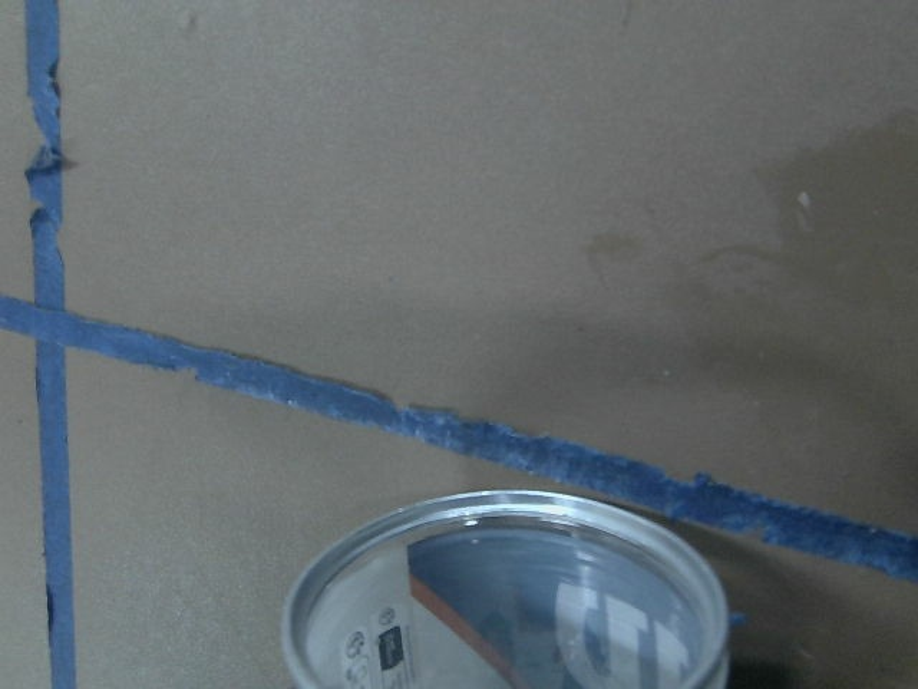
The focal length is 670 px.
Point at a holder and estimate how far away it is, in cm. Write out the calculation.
Location: (502, 619)
Edges: (291, 589), (722, 589)
Apparent size = 722 - 291 = 431 px
Actual size: about 9.0 cm
Depth = focal length * actual size / apparent size = 670 * 9.0 / 431 = 14.0 cm
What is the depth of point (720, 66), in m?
0.122
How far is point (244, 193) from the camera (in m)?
0.155
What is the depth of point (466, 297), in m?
0.147
